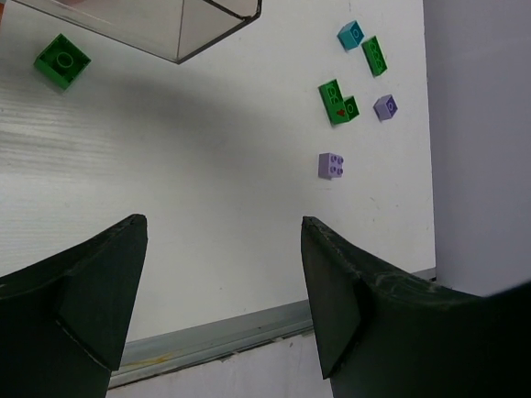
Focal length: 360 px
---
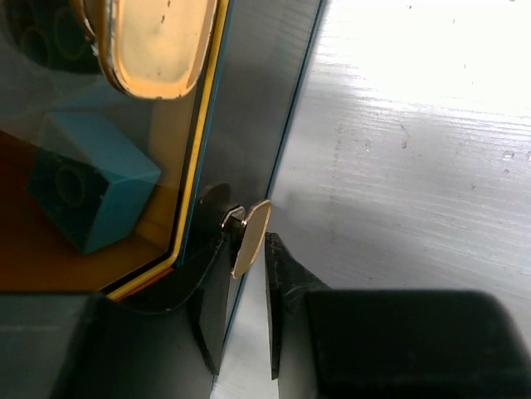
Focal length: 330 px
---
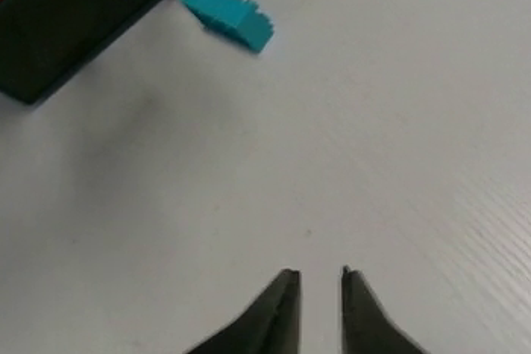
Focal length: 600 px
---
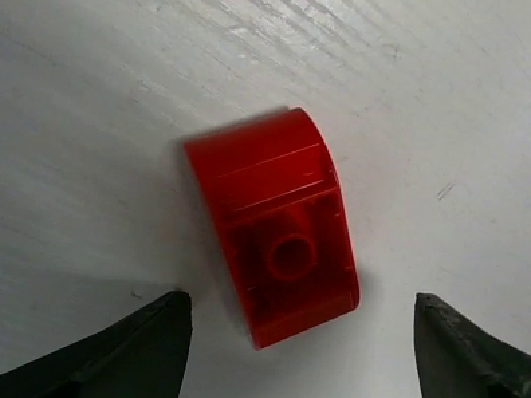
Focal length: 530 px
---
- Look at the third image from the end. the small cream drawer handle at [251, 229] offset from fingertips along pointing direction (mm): 6
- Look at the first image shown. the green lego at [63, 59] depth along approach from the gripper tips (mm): 196
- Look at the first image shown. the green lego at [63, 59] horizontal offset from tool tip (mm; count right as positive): -145
